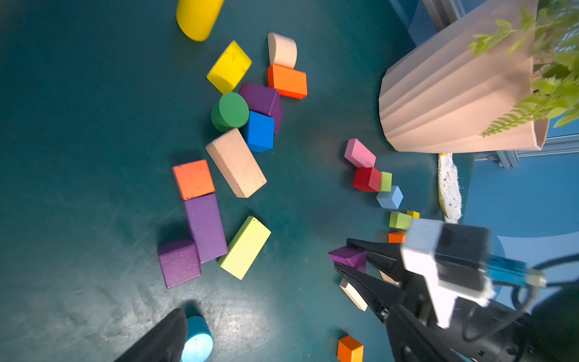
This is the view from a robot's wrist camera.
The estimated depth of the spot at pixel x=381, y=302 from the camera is 20.7cm.
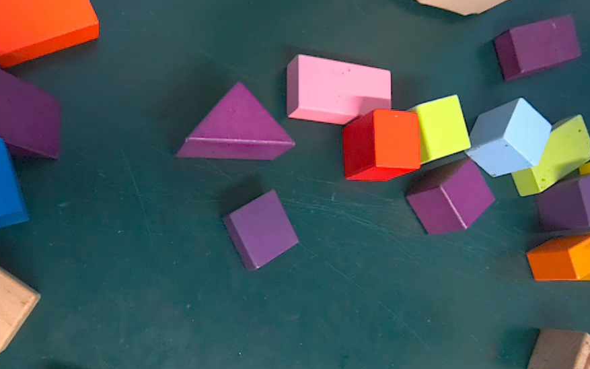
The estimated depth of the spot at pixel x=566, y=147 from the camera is 34.0cm.
